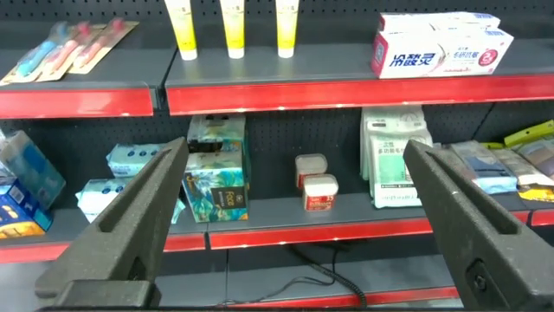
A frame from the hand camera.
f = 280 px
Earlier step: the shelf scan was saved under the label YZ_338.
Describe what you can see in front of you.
You are facing dark store-style shelves with red front edges, stocked with boxes, tubes, pouches and small containers. Three yellow and white tubes stand on the upper shelf beside white boxes, while boxes, pouches and two small red and white containers sit on the shelf below. Your two dark gripper fingers reach in from the left and right, and a black cable hangs near the bottom.
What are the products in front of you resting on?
They are resting on dark grey shelves with red front edges.
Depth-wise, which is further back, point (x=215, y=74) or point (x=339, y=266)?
point (x=339, y=266)
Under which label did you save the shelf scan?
The shelf scan was saved under the label YZ_338.
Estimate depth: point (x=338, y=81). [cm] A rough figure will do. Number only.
44
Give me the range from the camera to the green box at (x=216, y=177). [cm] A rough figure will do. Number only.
60
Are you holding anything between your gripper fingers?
No, nothing is gripped.
